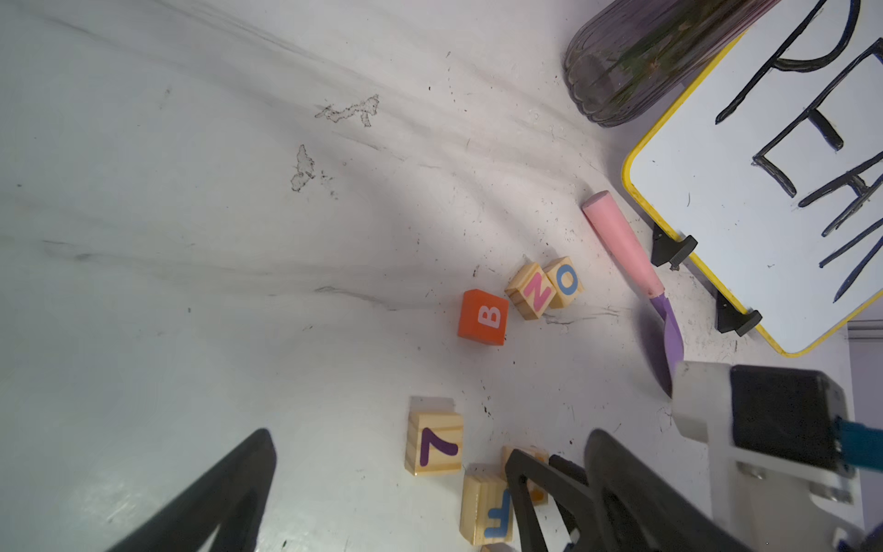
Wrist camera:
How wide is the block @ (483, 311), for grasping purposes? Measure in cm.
Roughly 3.3 cm
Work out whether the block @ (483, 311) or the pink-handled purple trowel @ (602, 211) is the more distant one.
The pink-handled purple trowel
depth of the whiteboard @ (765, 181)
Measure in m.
Roughly 0.307 m
